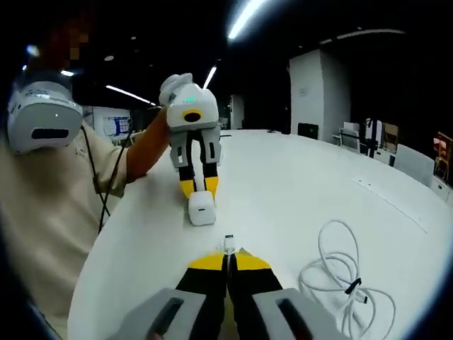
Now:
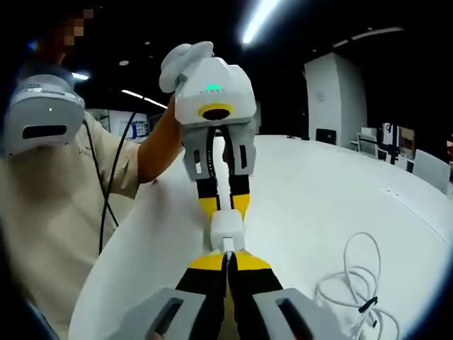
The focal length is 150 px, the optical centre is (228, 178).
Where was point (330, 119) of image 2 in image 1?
[313, 114]
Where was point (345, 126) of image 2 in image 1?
[328, 121]
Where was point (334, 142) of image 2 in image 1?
[316, 136]
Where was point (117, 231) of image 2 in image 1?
[111, 216]
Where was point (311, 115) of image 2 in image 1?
[294, 109]
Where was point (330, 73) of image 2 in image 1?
[314, 69]
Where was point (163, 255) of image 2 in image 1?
[152, 230]
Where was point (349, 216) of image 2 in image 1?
[315, 199]
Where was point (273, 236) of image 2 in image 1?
[242, 214]
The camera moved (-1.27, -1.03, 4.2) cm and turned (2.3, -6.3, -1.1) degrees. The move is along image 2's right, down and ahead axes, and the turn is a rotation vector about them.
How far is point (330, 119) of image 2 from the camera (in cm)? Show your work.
Same point in image 1: (313, 114)
Lens distortion: too large to triangulate
Depth ≈ 213.4 cm
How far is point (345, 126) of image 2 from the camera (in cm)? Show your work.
Same point in image 1: (328, 121)
Lens distortion: too large to triangulate
Depth ≈ 195.3 cm
